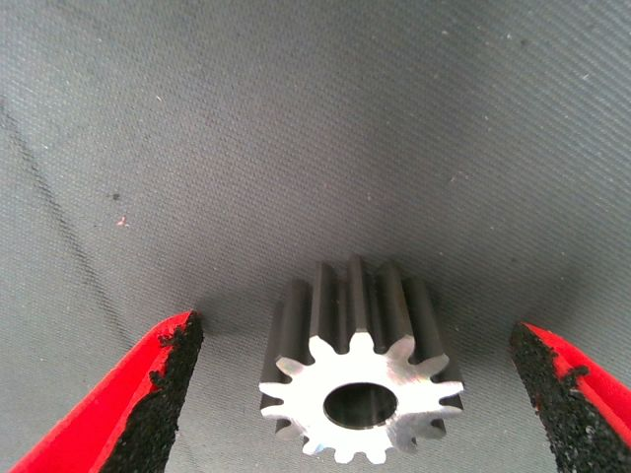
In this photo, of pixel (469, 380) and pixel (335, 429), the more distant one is pixel (469, 380).
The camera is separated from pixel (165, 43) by 7 centimetres.
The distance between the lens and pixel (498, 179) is 8 centimetres.
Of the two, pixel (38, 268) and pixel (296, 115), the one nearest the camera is pixel (296, 115).
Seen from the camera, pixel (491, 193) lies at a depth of 8 centimetres.
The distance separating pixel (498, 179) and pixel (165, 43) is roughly 7 centimetres.
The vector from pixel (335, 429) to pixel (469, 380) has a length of 5 centimetres.
